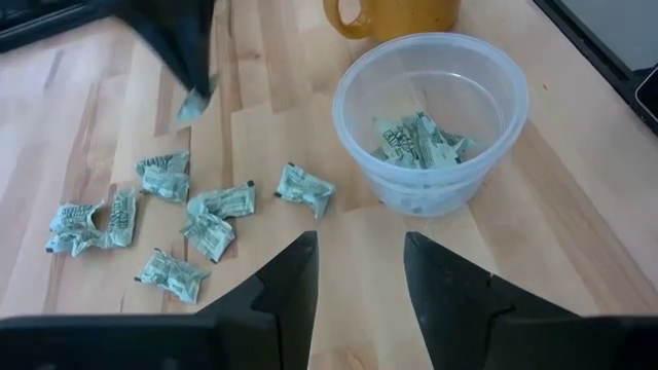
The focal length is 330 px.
[request] Copying the photo's arrangement of the amber mug and the pale green sachet at pixel (168, 272) onto a shelf, which side would the pale green sachet at pixel (168, 272) occupy, right or left?
[reply] Left
[request] Taking max over x of the image's centre point and the pale green sachet at pixel (168, 272), which would be picked, the object or the centre?
[reply] The centre
[request] If the photo were read like a map with north at the top, which of the pale green sachet at pixel (168, 272) or the amber mug would be further south?
[reply] The pale green sachet
[request] If detections are sorted by top-left-origin y in descending order, which comes first, the amber mug or the pale green sachet at pixel (168, 272)?
[reply] The pale green sachet
